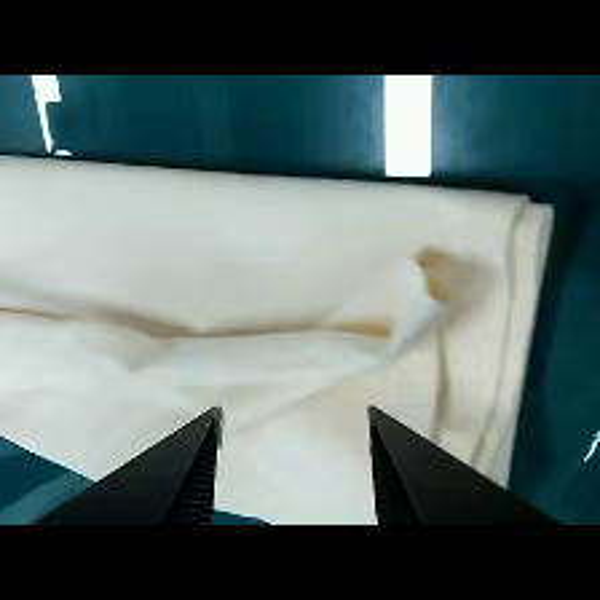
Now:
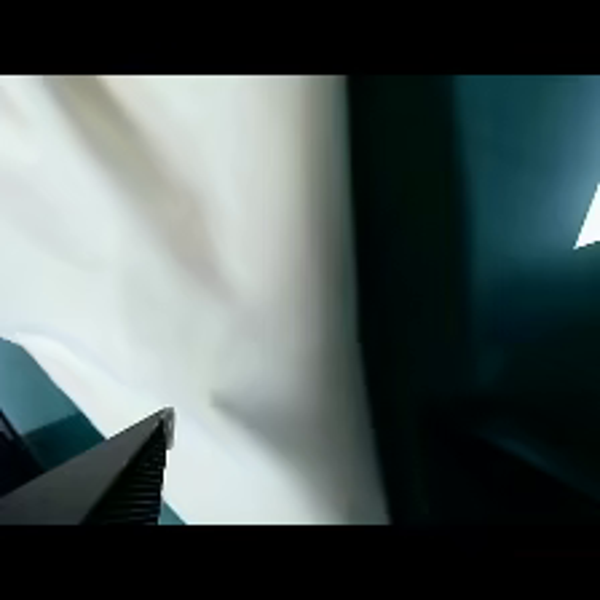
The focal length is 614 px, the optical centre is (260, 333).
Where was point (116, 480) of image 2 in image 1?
on the gripper
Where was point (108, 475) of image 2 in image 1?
on the gripper
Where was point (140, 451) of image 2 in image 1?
on the gripper
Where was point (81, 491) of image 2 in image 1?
on the gripper
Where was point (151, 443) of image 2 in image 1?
on the gripper
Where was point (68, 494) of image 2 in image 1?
on the gripper
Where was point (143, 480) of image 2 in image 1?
on the gripper
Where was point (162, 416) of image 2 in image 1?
on the gripper
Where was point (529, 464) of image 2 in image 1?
on the gripper
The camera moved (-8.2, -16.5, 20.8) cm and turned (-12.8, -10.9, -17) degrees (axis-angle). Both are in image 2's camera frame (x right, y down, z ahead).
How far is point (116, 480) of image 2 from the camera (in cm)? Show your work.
Same point in image 1: it moves with the camera, so can't triangulate
Depth by eye ≈ 12.7 cm
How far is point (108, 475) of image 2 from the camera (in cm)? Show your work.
Same point in image 1: it moves with the camera, so can't triangulate
Depth by eye ≈ 12.5 cm
